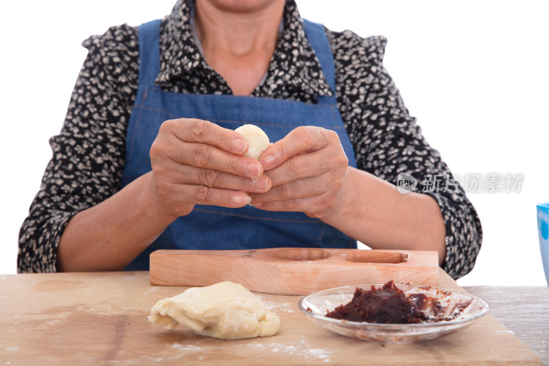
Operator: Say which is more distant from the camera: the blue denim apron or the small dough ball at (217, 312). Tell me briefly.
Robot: The blue denim apron is further away.
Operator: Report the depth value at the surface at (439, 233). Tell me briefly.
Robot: About 90.0 cm.
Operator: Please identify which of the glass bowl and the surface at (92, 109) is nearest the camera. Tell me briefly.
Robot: The glass bowl, by the look of it.
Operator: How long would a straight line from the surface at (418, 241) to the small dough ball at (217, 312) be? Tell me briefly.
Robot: 34.3 cm
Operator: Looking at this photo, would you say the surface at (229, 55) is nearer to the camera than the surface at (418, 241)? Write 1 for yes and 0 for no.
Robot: 0
